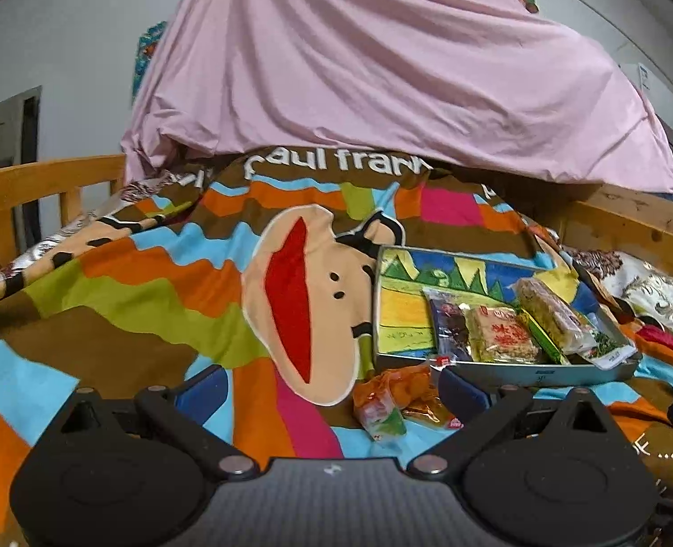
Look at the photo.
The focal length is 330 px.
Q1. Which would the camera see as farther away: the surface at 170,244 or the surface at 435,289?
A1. The surface at 435,289, by depth.

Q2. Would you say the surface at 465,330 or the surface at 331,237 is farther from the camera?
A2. It would be the surface at 331,237.

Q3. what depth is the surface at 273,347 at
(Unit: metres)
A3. It's roughly 0.291 m from the lens.

